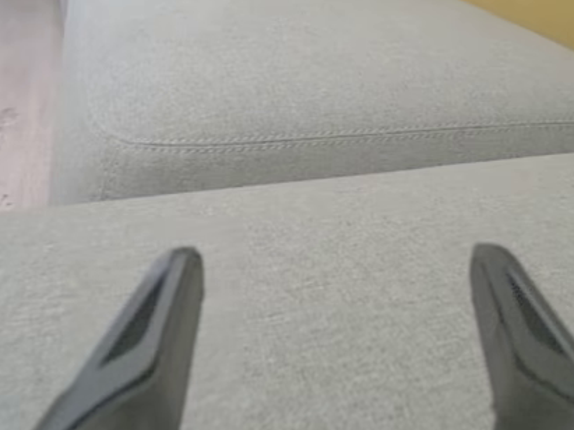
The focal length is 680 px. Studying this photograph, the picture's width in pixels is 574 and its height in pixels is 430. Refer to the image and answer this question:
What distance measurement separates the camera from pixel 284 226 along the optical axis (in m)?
0.29

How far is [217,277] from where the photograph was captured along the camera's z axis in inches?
10.05

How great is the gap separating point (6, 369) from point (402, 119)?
40.0 cm

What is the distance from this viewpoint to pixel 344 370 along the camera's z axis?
0.20 meters

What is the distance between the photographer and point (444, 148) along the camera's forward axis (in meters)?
0.55

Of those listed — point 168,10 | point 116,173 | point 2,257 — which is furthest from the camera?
point 168,10

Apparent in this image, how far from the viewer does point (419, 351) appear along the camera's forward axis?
210mm

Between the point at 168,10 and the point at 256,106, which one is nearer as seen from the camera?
the point at 256,106

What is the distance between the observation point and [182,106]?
0.52 m

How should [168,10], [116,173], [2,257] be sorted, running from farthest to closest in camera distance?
[168,10], [116,173], [2,257]

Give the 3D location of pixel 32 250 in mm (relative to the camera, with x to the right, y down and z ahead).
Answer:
(-99, 14, 275)

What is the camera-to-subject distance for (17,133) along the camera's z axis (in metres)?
1.35

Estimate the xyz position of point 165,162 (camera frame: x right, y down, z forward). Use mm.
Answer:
(-86, -37, 494)

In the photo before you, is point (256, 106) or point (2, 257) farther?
point (256, 106)

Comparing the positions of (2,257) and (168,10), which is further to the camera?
(168,10)

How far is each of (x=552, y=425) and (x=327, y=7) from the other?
734mm

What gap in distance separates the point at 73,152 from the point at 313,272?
342mm

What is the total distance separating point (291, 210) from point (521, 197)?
0.372 feet

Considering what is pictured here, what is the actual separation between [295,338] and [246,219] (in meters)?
0.09

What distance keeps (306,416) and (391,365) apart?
0.109ft

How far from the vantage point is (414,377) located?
0.655 ft

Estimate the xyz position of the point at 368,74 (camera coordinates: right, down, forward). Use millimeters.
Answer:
(70, -120, 579)

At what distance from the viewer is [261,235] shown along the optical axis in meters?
0.29
